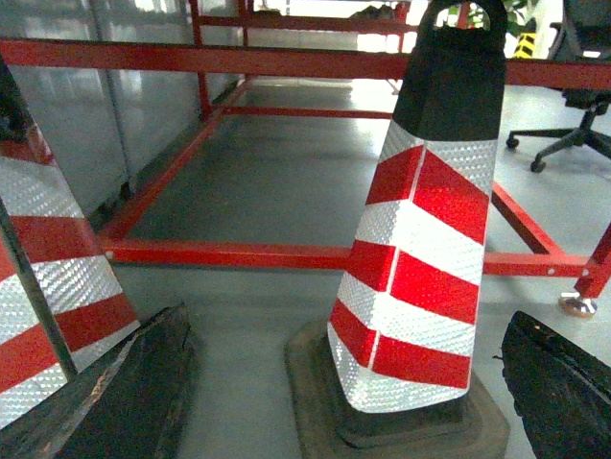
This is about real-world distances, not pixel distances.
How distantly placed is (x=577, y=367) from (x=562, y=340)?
0.01 m

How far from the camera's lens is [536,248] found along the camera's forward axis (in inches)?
37.67

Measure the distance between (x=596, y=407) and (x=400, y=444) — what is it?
62.8cm

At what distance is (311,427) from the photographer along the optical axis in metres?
0.63

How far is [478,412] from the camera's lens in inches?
25.97

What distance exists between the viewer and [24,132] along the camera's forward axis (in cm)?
44.2

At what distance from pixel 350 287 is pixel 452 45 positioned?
1.187 ft

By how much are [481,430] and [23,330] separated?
679 mm

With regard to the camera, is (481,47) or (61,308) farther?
(61,308)

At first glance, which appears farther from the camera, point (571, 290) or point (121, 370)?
point (571, 290)

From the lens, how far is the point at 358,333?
0.57 metres

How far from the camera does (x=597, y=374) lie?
0.07 meters

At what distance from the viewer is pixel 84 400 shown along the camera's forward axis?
0.217 feet

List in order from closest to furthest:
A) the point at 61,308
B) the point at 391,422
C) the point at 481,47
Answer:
the point at 481,47
the point at 61,308
the point at 391,422

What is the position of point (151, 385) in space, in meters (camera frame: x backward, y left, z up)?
(-0.082, 0.033, -0.033)

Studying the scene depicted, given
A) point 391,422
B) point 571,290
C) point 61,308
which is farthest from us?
point 571,290

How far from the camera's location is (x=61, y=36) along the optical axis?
3.047 ft

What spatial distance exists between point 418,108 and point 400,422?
47.4cm

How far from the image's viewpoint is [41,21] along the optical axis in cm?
86.3

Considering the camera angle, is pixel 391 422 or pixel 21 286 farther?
pixel 391 422

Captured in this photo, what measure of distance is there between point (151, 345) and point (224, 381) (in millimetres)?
714

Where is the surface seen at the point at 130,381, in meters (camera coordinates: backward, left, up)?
(-0.075, 0.034, -0.029)

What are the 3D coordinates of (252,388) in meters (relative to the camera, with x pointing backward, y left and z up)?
(-0.723, 0.099, -0.299)
